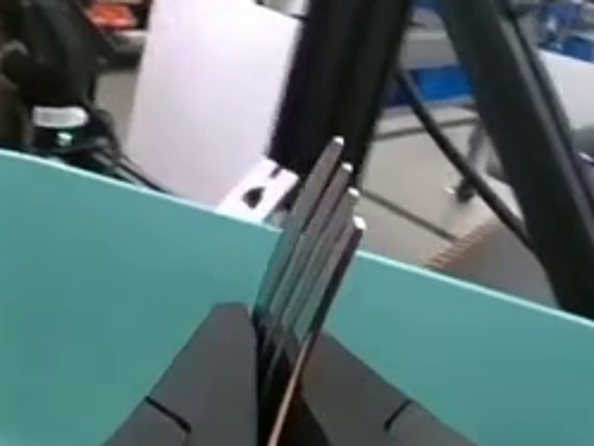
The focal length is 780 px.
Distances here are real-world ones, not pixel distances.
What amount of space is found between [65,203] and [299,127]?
0.383ft

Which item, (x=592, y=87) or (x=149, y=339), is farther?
(x=592, y=87)

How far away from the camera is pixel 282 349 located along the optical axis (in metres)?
0.090

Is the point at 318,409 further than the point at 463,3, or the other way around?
the point at 463,3

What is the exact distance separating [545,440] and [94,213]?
16.0 centimetres

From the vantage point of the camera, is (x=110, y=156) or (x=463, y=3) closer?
(x=463, y=3)

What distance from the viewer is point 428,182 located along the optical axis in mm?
2898

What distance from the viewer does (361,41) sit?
30.5 cm

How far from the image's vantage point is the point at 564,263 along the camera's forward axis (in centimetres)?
27.8

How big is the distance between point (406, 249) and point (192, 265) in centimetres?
215.3

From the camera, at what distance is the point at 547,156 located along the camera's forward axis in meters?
0.275

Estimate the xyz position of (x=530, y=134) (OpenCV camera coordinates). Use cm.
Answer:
(7.8, -3.0, 27.6)

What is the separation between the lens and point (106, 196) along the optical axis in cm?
24.5

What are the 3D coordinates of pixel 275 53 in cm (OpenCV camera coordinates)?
(-5.0, -36.7, 167.9)

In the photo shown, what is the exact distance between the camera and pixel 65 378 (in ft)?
0.875

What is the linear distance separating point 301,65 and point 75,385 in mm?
156

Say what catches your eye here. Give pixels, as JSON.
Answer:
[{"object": "silver fork", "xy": [308, 261]}]

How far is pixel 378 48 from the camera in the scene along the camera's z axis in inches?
12.03
